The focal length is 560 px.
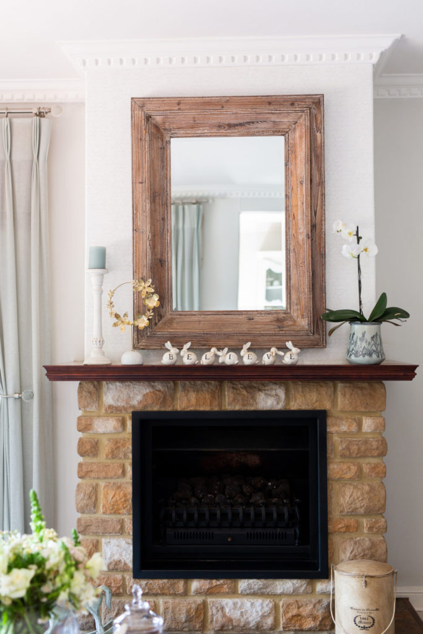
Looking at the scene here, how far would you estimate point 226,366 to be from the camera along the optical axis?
2408mm

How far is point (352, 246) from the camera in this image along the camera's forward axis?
8.25 ft

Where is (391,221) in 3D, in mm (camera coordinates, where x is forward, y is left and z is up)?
(3002, -970, 517)

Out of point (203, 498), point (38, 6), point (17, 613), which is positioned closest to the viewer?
point (17, 613)

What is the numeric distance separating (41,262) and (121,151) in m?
0.78

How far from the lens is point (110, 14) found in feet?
7.79

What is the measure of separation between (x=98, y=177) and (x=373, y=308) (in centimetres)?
145

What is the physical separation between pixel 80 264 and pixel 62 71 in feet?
3.35

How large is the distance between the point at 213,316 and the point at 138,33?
1349 millimetres

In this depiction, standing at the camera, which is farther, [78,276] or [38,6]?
[78,276]

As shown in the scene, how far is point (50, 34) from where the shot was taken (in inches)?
99.8

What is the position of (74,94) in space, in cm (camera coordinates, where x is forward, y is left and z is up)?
(307, 76, 123)

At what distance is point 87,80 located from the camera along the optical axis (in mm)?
2703

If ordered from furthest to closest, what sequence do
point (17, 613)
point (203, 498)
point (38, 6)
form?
point (203, 498)
point (38, 6)
point (17, 613)

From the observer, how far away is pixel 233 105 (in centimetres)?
265

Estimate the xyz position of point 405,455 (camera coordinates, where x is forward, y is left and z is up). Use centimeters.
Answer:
(297, -104, -74)

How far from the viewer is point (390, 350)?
299 cm

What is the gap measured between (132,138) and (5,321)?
119cm

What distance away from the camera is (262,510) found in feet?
8.65

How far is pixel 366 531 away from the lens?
2531 millimetres

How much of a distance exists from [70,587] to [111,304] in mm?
1524

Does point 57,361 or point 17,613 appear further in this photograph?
point 57,361
